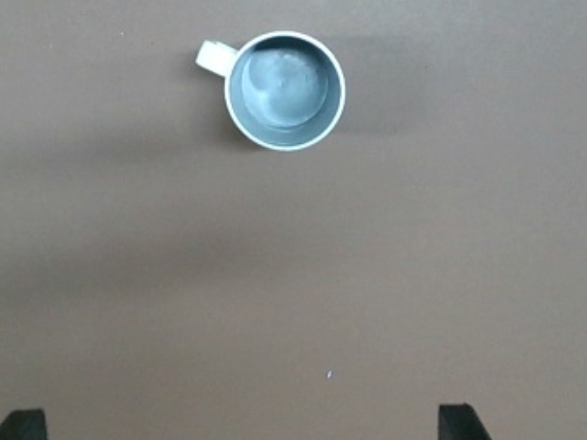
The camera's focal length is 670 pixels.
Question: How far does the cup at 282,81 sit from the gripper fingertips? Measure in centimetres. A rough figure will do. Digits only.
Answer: 40

